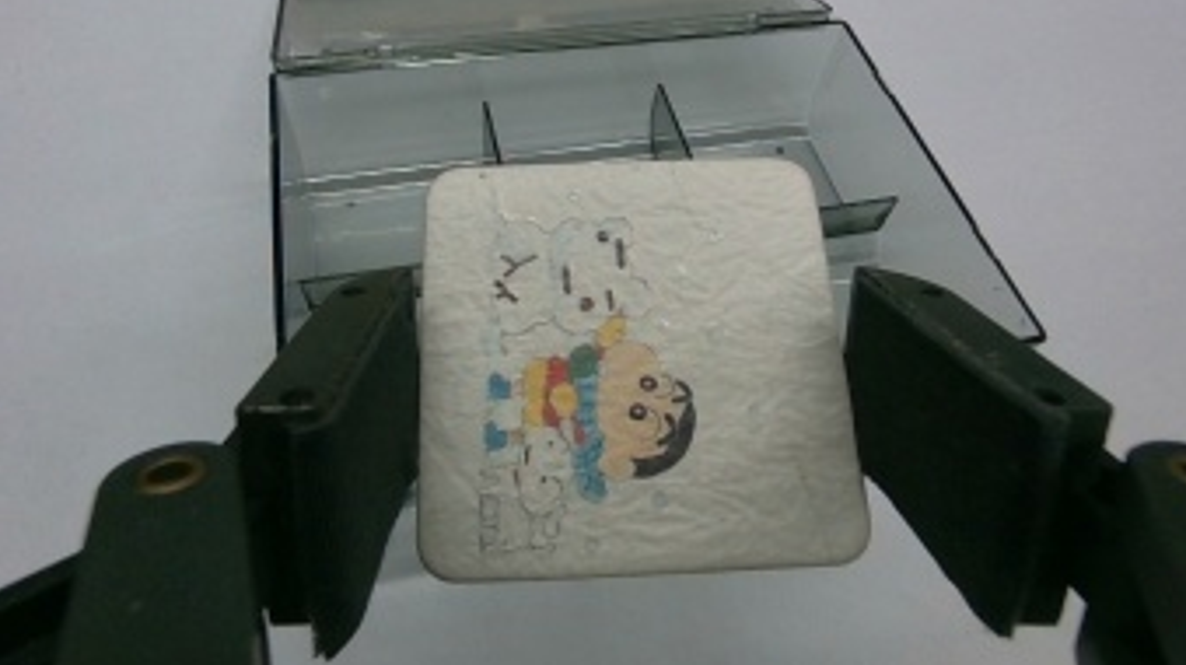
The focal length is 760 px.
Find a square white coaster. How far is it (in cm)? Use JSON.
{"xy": [638, 418], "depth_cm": 9.1}
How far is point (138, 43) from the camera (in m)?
0.281
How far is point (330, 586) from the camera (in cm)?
6.8
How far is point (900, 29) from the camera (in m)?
0.331
